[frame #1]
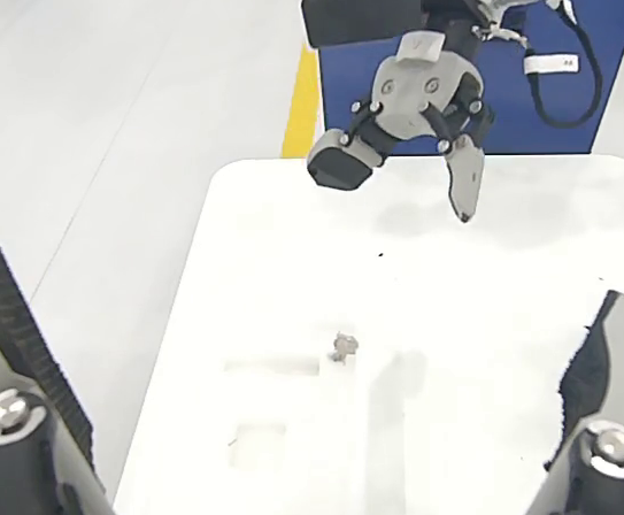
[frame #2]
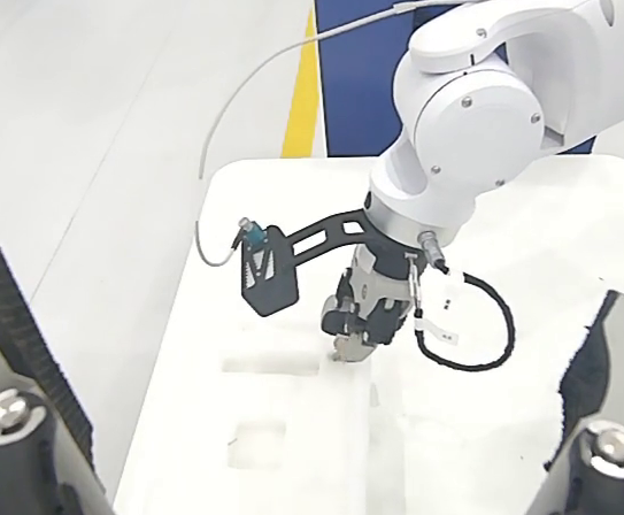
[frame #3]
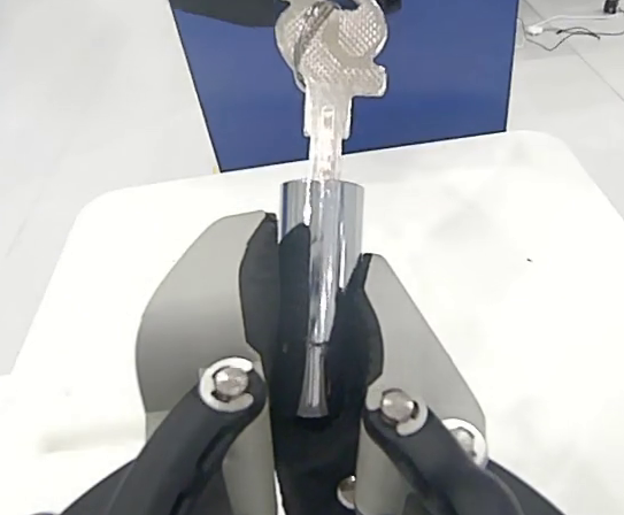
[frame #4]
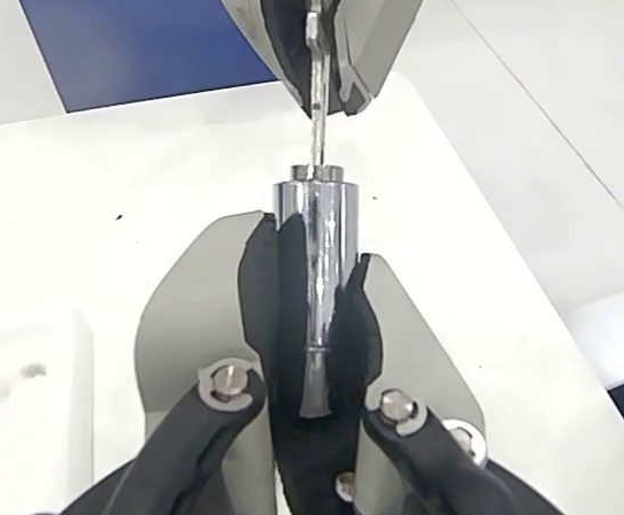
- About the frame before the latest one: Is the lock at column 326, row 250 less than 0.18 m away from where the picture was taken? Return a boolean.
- True
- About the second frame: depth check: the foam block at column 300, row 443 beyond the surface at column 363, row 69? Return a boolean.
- False
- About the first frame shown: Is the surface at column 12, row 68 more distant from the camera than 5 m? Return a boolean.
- False
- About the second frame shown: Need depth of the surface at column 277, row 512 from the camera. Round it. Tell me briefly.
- 0.44 m.
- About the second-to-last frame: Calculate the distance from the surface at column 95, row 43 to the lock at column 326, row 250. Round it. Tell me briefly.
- Roughly 3.01 m in a straight line.
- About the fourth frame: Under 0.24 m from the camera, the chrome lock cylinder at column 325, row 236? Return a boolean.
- True
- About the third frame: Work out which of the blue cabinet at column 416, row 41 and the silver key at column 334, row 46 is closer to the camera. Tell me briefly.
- Going with the silver key.
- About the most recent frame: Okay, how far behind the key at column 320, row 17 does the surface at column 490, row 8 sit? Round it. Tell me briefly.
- 1.91 m behind.
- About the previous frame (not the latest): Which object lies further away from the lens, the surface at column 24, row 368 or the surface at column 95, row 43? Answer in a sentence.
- The surface at column 95, row 43 is deeper.
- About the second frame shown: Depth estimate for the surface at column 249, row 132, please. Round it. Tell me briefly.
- 1.85 m.
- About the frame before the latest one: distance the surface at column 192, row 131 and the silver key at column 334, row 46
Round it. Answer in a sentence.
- That's roughly 1.95 m.
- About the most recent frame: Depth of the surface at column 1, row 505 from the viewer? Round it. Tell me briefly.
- Roughly 0.33 m.
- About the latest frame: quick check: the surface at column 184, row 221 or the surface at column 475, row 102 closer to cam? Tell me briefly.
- Going with the surface at column 184, row 221.
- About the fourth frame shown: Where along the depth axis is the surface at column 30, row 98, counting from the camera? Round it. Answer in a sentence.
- I'd say 1.66 m.
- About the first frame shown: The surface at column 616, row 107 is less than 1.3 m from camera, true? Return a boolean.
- False
